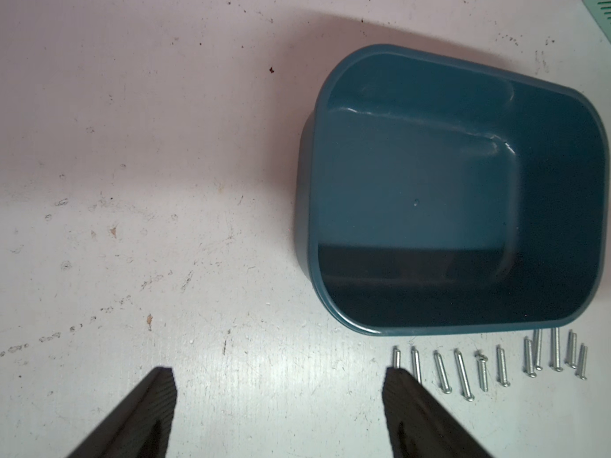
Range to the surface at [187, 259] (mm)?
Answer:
Maybe 206 mm.
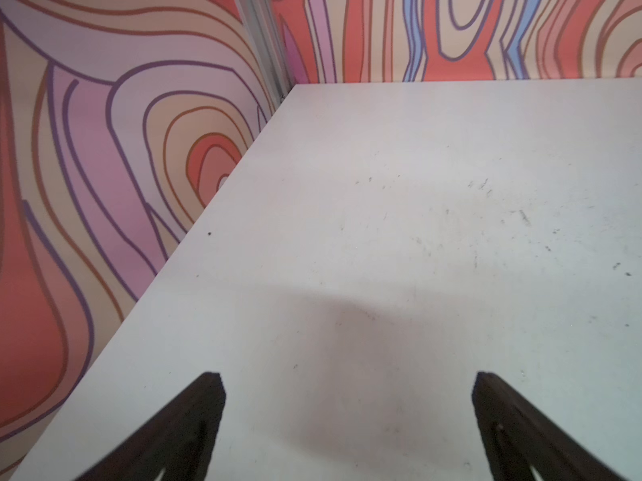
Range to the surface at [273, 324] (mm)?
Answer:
Maybe 209 mm.
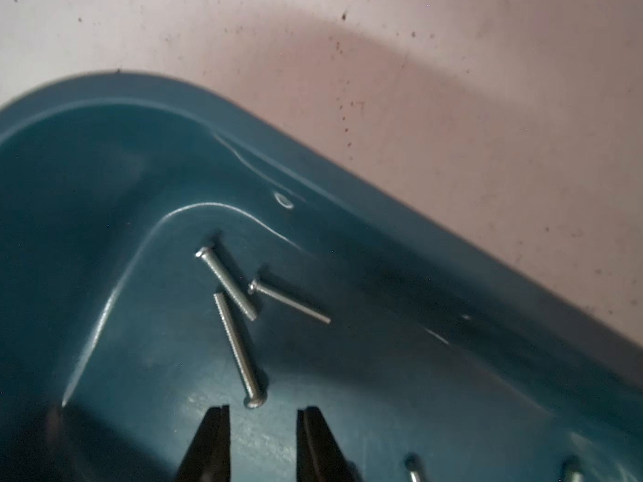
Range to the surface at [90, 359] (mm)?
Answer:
Maybe 117 mm.
